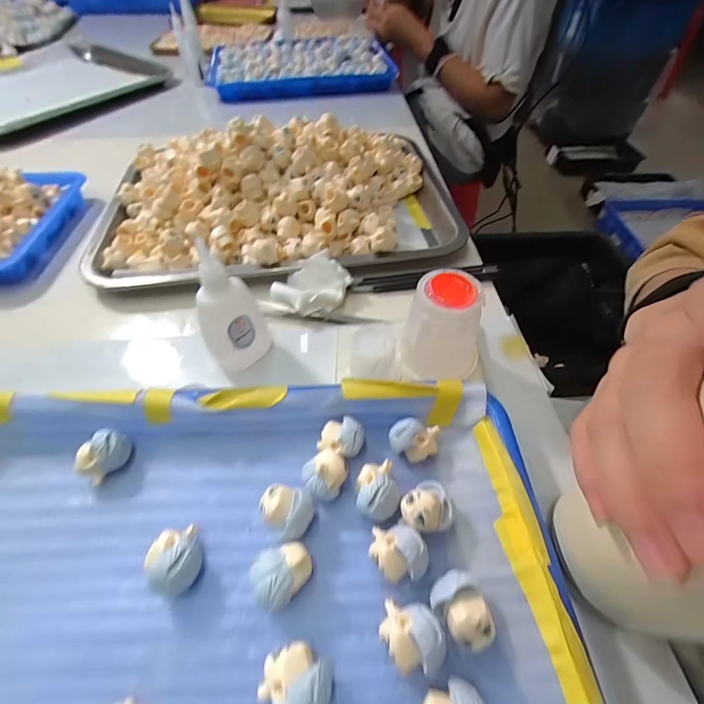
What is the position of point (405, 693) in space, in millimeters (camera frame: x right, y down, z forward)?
(23, 147, 152)

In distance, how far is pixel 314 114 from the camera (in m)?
0.636

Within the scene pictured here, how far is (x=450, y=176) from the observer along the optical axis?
36.26 inches

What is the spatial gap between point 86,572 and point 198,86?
74.3cm

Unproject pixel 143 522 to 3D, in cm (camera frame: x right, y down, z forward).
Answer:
(-11.4, 9.4, 19.4)

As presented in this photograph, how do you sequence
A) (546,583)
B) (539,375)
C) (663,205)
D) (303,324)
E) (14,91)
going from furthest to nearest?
(663,205) > (14,91) > (303,324) > (539,375) > (546,583)

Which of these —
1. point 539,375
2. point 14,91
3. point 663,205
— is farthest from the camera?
point 663,205

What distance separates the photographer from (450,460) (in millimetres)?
215

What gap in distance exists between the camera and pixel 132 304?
0.302 m

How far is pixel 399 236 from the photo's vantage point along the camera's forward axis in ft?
1.168

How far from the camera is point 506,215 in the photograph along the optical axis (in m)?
1.084

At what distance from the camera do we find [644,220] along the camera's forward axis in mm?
1570

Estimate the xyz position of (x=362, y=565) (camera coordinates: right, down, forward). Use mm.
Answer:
(6, 109, 181)

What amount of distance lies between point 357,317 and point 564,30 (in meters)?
2.347

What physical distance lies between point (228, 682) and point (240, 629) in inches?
0.71

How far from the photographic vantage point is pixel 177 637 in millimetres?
160

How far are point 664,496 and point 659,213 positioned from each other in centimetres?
208.4

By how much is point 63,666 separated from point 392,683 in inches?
5.64

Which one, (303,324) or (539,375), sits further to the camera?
(303,324)

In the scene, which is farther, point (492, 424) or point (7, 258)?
point (7, 258)

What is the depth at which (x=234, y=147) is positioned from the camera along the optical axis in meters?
0.319

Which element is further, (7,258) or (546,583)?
(7,258)

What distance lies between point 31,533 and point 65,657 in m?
0.070
